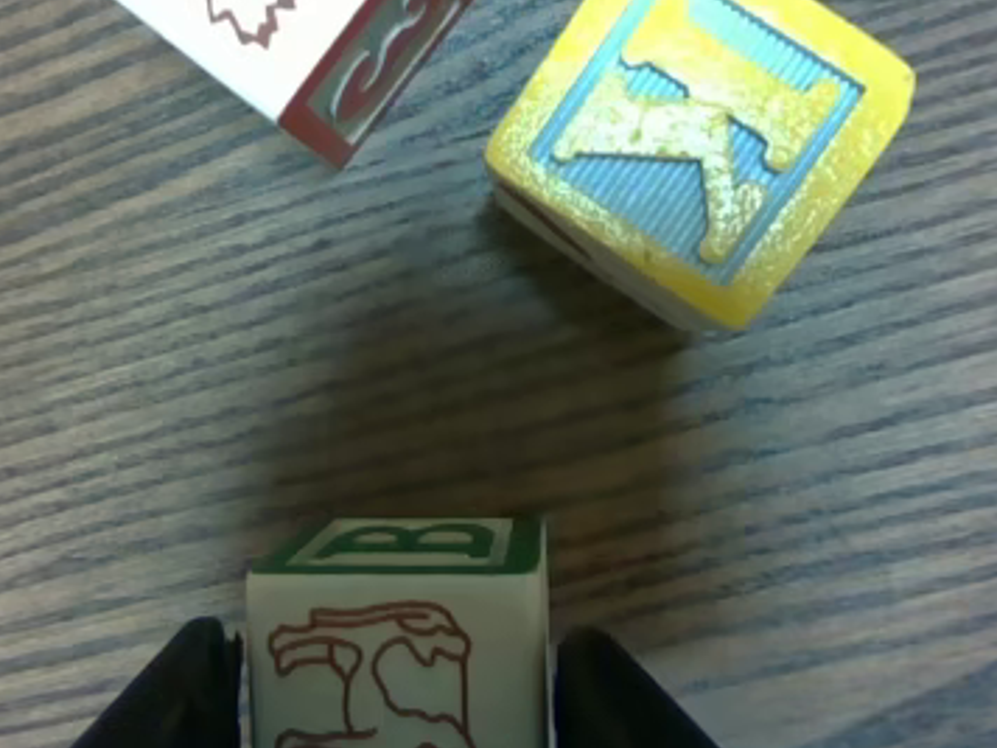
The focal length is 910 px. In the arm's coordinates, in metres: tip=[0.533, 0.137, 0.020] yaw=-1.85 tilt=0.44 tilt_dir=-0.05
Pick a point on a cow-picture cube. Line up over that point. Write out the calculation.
Cow-picture cube: pixel (396, 603)
Going straight down, the gripper lands at: (421, 671)
Offset right in the image ≈ -0.001 m
Offset up in the image ≈ 0.010 m
Image right, in the arm's axes = (cos(yaw), sin(yaw)) = (cos(-1.85), sin(-1.85)) = (-0.276, -0.961)
Image up, in the arm's axes = (-sin(yaw), cos(yaw)) = (0.961, -0.276)
Move = offset right × image right + offset up × image up = -0.001 × (-0.276, -0.961) + 0.010 × (0.961, -0.276) = (0.010, -0.002) m
New position = tip + move = (0.533, 0.137) + (0.010, -0.002) = (0.543, 0.135) m
Distance to move = √(0.010² + (-0.002)²) = 0.010 m
Lined up before moving (within 0.02 m)? 0.010 < 0.02, so yes
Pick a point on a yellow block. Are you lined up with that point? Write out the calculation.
Yellow block: pixel (701, 121)
Going straight down, the gripper lands at: (421, 671)
Offset right in the image ≈ 0.027 m
Offset up in the image ≈ 0.056 m
Image right, in the arm's axes = (cos(yaw), sin(yaw)) = (cos(-1.85), sin(-1.85)) = (-0.276, -0.961)
Image up, in the arm's axes = (-sin(yaw), cos(yaw)) = (0.961, -0.276)
Move = offset right × image right + offset up × image up = 0.027 × (-0.276, -0.961) + 0.056 × (0.961, -0.276) = (0.046, -0.041) m
New position = tip + move = (0.533, 0.137) + (0.046, -0.041) = (0.579, 0.096) m
Distance to move = √(0.046² + (-0.041)²) = 0.062 m
Lined up (within 0.02 m)? 0.062 ≥ 0.02, so no
